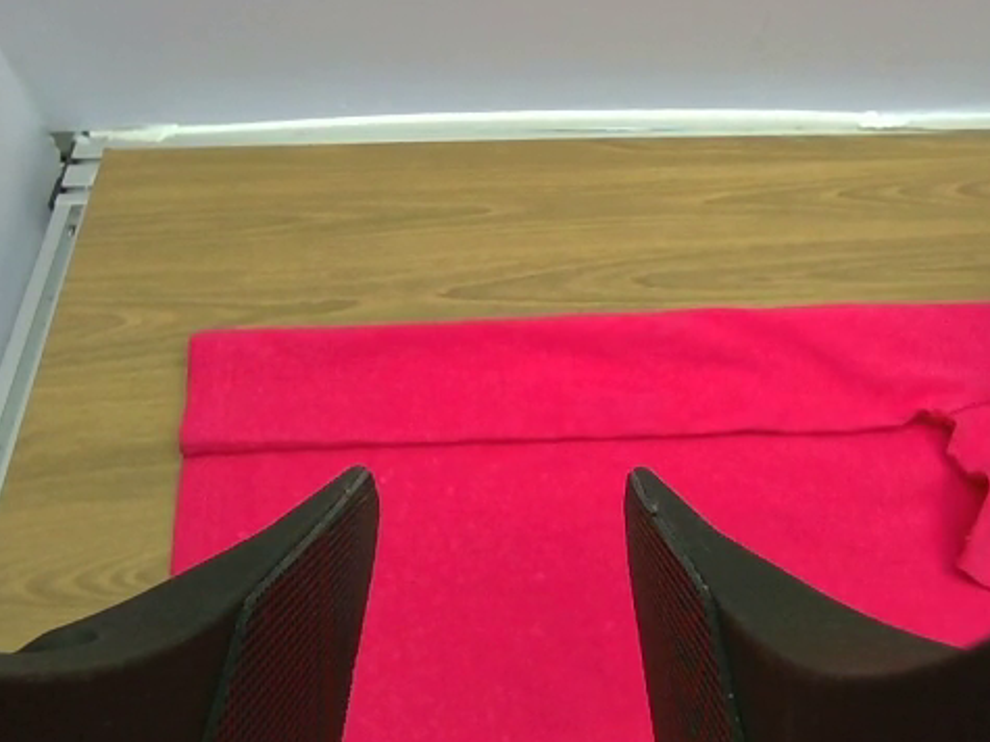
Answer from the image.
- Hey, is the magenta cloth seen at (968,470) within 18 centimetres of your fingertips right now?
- no
